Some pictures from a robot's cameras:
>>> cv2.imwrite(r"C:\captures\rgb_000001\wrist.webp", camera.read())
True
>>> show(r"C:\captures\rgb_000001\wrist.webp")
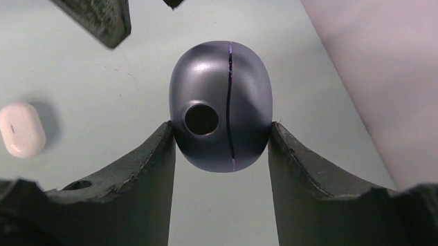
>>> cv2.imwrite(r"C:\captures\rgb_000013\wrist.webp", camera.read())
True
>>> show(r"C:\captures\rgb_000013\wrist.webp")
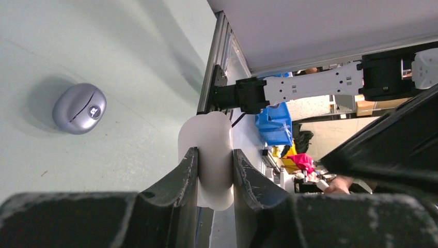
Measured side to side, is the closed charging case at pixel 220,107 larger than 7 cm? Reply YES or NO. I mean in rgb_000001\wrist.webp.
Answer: NO
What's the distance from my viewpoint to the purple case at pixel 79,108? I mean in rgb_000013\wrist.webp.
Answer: The depth is 24.7 cm.
